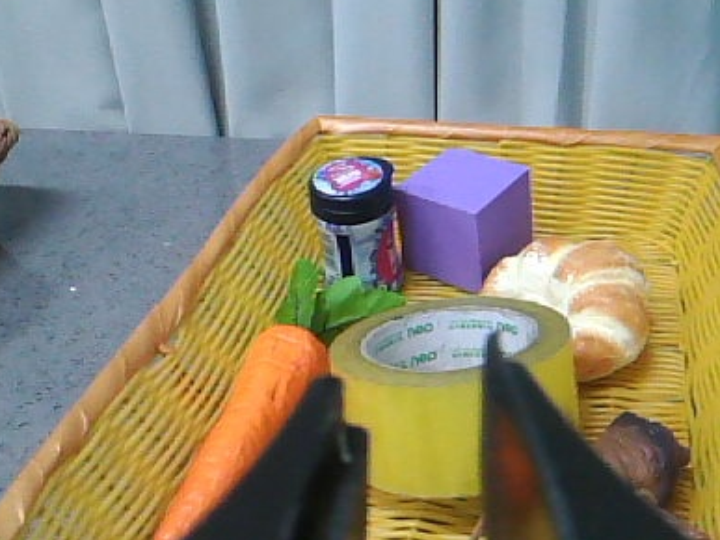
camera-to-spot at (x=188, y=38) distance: 76.1 centimeters
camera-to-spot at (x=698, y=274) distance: 52.0 centimeters
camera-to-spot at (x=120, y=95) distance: 81.6 centimeters
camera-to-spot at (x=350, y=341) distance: 43.2 centimeters
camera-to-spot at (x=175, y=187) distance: 72.1 centimeters
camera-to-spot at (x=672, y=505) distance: 39.5 centimeters
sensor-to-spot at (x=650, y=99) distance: 72.5 centimeters
